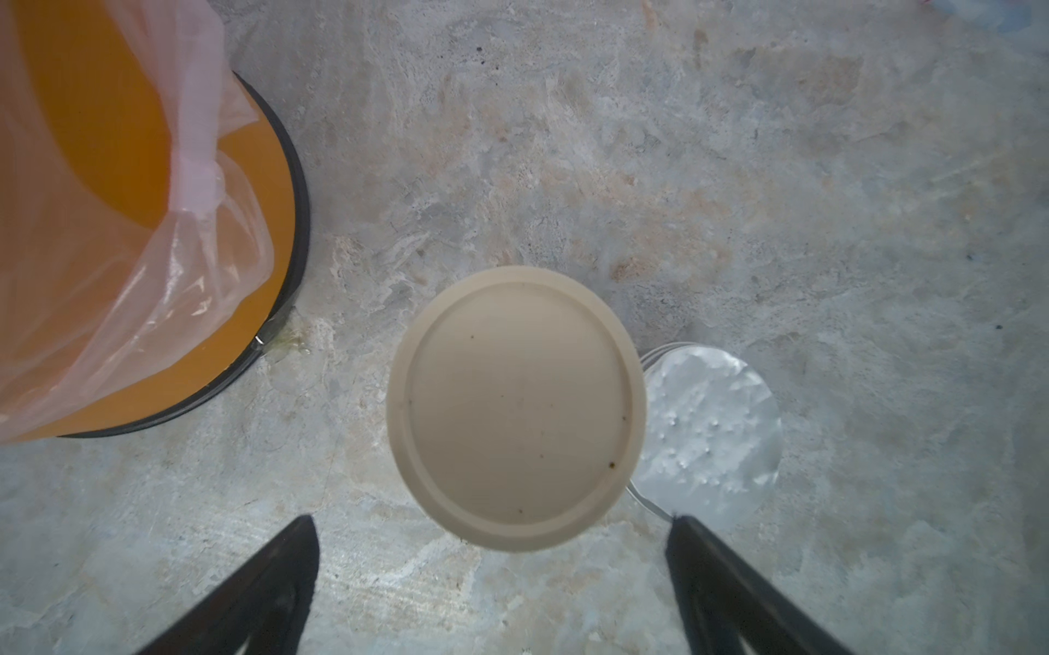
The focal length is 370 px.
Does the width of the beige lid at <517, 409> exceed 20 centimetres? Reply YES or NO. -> NO.
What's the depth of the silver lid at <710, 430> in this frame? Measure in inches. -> The depth is 7.0 inches.
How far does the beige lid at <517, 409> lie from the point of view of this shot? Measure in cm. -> I'd say 11.2 centimetres.
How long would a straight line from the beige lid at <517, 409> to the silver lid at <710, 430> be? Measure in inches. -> Somewhere around 4.7 inches.
